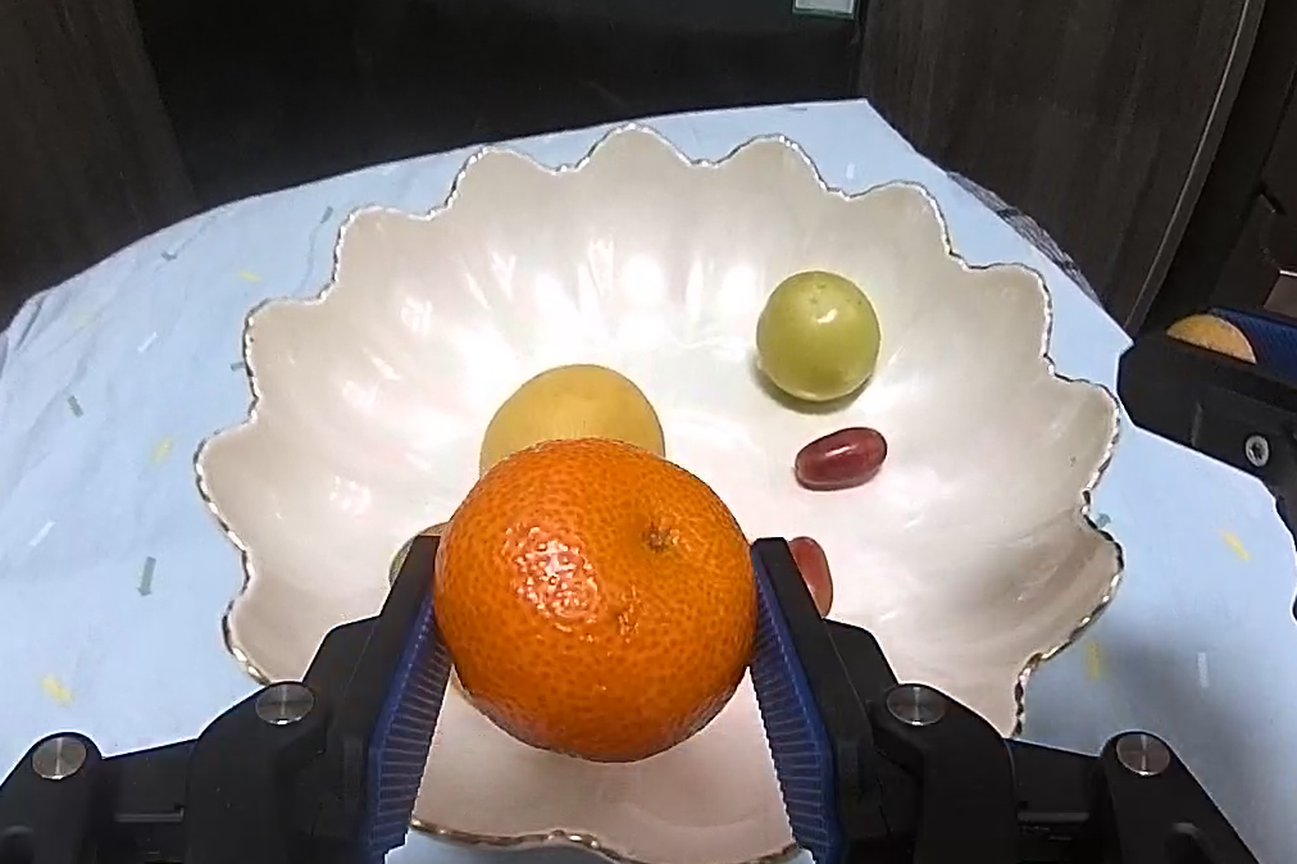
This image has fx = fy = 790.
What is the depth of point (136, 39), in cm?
56.4
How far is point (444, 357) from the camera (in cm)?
30.0
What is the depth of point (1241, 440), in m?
0.096
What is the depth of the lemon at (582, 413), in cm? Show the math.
Real span ~ 5.0 cm
Opposite edges: (490, 422), (651, 407)
Apparent span = sqrt((651 - 490)**2 + (422 - 407)**2) = 162 px
Distance from the camera = focal length * real span / apparent span = 790 * 5.0 / 162 = 24.4 cm
